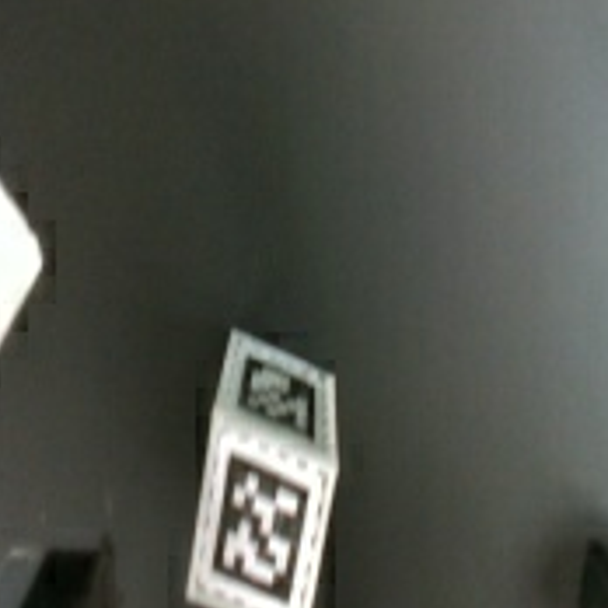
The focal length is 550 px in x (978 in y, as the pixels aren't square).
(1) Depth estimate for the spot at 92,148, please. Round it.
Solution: 15 cm
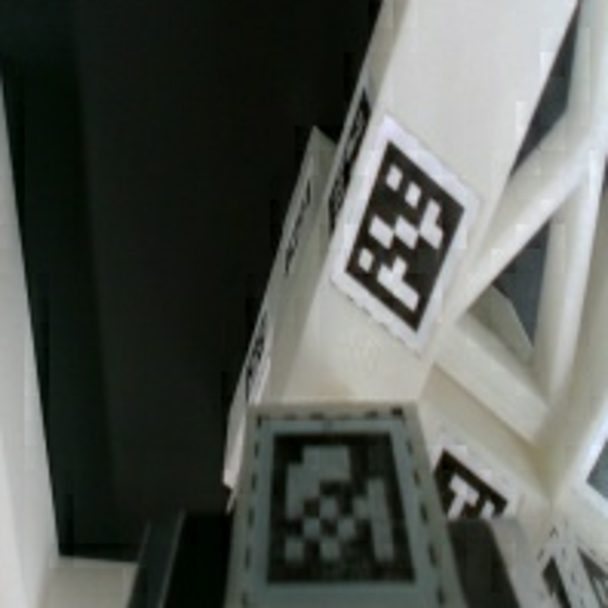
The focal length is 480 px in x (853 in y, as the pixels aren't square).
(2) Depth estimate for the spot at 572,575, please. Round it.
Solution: 11 cm
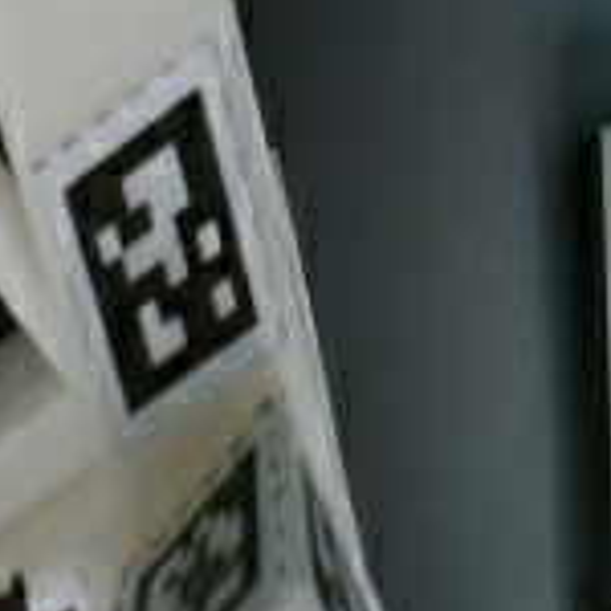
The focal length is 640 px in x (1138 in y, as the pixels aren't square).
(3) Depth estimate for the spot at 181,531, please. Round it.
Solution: 9 cm
